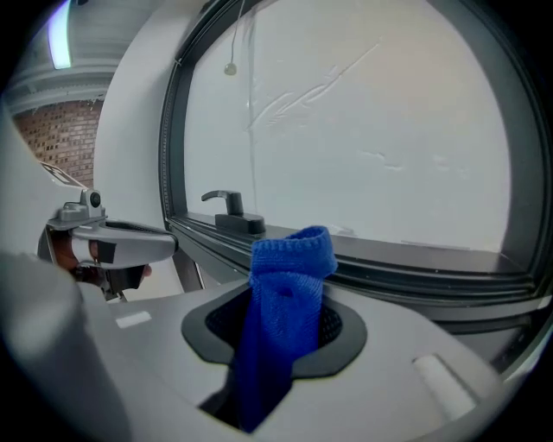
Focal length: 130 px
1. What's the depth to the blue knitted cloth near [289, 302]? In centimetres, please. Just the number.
7.1
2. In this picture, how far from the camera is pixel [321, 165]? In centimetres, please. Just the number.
15.5
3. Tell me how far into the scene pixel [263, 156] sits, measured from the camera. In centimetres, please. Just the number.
20.6
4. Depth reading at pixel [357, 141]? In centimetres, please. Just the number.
12.4
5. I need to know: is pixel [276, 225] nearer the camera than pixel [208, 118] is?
yep
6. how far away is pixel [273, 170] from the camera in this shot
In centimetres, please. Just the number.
20.0
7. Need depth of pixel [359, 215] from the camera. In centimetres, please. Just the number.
13.9
